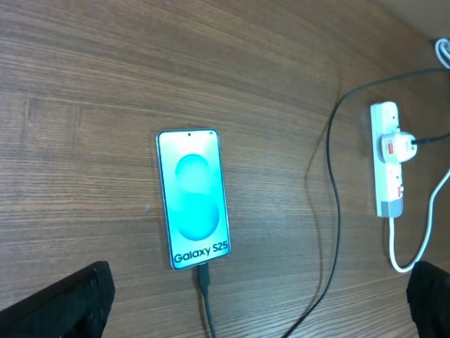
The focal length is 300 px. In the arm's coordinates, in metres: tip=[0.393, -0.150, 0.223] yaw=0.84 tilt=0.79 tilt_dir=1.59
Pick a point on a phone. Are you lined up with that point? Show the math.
Phone: at (190, 168)
Spot straight below the gripper: (110, 213)
Error right in the picture ≈ 0.076 m
Error up in the picture ≈ 0.045 m
Picture right, in the arm's axes = (cos(yaw), sin(yaw)) = (cos(0.84), sin(0.84)) = (0.667, 0.745)
Picture up, in the arm's axes = (-sin(yaw), cos(yaw)) = (-0.745, 0.667)
Move = error right × picture right + error up × picture up = 0.076 × (0.667, 0.745) + 0.045 × (-0.745, 0.667) = (0.017, 0.087) m
New position = tip + move = (0.393, -0.150) + (0.017, 0.087) = (0.410, -0.063) m
Distance to move = √(0.017² + 0.087²) = 0.089 m
Lined up (within 0.02 m)? 0.089 ≥ 0.02, so no
